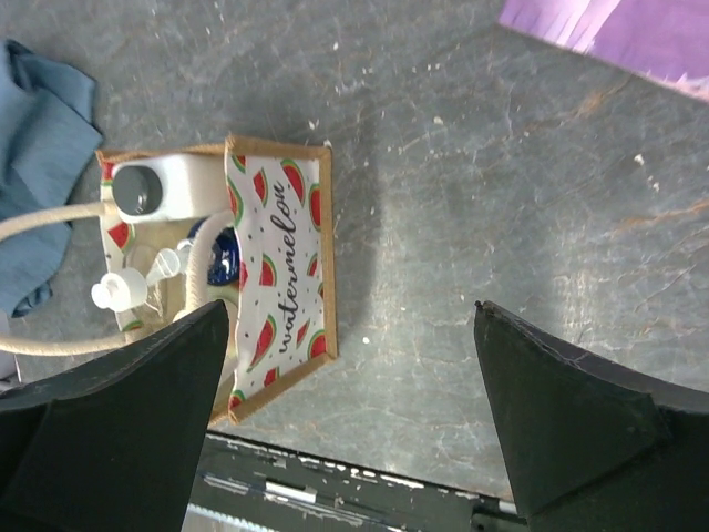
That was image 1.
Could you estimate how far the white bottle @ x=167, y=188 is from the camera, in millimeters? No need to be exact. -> 303 millimetres
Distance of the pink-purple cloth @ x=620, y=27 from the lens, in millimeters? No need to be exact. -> 305 millimetres
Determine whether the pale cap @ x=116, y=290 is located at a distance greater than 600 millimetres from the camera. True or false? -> False
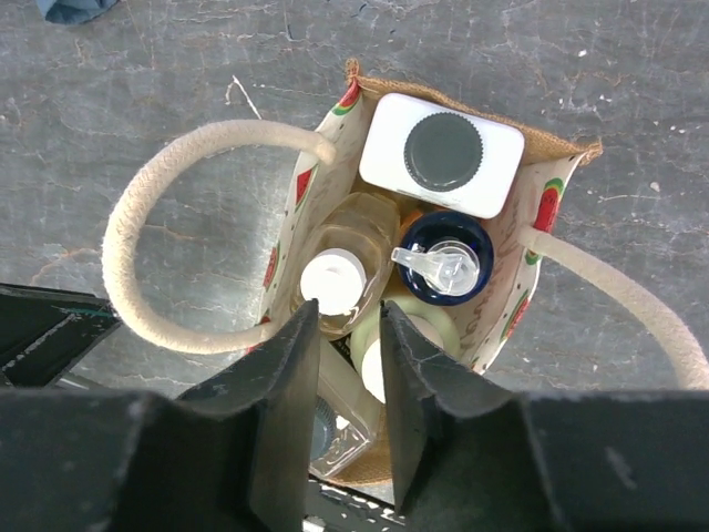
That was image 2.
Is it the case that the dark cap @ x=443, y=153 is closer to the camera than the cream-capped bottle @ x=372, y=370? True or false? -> True
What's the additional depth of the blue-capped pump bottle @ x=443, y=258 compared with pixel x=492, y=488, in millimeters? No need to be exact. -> 162 millimetres
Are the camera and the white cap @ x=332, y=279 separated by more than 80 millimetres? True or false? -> True
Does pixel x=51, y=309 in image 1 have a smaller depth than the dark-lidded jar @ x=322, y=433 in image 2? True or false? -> False
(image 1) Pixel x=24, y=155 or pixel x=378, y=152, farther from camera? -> Pixel x=24, y=155
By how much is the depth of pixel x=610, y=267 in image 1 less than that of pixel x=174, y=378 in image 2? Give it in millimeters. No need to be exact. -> 82 millimetres
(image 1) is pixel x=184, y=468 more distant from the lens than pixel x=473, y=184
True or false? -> False
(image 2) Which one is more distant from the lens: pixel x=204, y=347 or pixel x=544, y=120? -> Pixel x=544, y=120
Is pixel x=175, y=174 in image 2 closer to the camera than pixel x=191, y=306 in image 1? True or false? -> True
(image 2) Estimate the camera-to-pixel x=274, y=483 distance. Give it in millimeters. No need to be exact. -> 66 millimetres
